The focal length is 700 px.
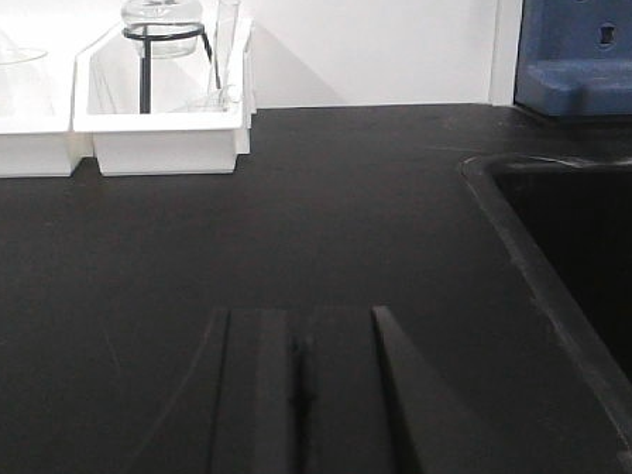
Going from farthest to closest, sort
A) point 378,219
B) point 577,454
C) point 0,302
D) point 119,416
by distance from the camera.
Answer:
point 378,219
point 0,302
point 119,416
point 577,454

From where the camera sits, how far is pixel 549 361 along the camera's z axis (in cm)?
42.0

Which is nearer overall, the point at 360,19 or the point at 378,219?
the point at 378,219

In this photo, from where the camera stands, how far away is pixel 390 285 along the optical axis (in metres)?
0.493

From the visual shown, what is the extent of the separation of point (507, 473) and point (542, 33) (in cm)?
81.0

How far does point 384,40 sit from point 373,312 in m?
0.764

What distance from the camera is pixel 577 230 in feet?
2.282

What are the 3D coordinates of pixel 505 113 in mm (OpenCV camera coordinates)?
(223, -146, 822)

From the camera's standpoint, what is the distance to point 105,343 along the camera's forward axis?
1.439 feet

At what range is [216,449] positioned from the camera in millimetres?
83

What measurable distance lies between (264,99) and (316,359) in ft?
2.577

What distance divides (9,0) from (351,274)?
57.0cm

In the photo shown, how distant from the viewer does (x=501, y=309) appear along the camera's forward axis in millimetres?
468

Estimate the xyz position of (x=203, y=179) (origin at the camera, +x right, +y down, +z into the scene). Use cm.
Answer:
(-10.7, -5.4, 65.9)

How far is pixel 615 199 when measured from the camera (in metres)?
0.684

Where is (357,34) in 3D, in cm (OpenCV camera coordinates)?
(5.0, -24.4, 82.7)

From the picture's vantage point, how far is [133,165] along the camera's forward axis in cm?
66.6

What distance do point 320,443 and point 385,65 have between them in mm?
799

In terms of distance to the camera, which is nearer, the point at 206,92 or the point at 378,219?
the point at 378,219

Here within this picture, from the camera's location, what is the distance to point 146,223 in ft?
1.904

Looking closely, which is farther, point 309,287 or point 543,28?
point 543,28

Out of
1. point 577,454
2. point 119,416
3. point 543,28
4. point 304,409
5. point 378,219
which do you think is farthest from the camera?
point 543,28
